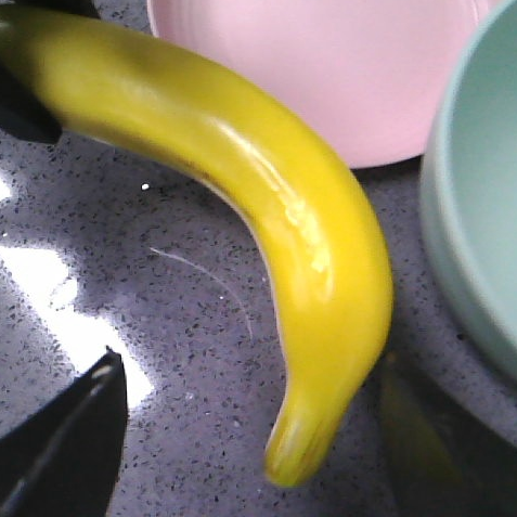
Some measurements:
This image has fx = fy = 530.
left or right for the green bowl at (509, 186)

Pretty sure it's right.

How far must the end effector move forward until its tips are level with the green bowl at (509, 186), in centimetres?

16.1 cm forward.

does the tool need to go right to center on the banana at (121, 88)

Nope

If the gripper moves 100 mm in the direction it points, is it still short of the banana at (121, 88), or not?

Nope

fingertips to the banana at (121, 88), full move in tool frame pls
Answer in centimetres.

The hand-frame displacement from the fingertips to the banana at (121, 88) is 4.1 cm left, 5.9 cm up and 7.3 cm forward.

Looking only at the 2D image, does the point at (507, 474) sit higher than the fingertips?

Nope.

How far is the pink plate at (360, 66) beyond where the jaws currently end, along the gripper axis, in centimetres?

The pink plate at (360, 66) is 21.2 cm ahead.

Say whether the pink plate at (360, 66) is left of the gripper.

Nope

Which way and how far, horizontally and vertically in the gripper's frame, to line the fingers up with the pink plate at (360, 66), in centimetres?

The gripper should go 5.9 cm right and 6.0 cm up.

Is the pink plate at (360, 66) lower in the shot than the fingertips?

Nope.

